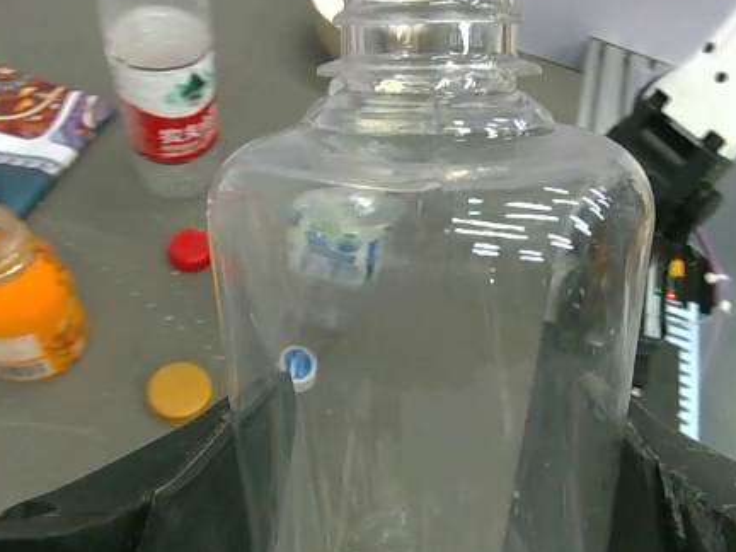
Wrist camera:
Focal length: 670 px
### How far forward is the short orange bottle at pixel (4, 283), measured from the fingertips along where the gripper points? Round it.
I'd say 15 centimetres.

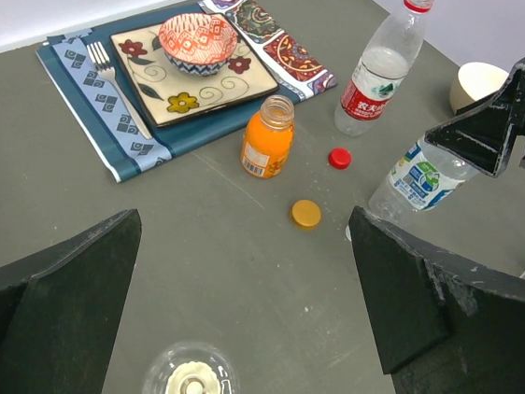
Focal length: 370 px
### How far forward is the short orange bottle, measured from the fingertips along where the gripper points? Round it.
I'd say 24 centimetres.

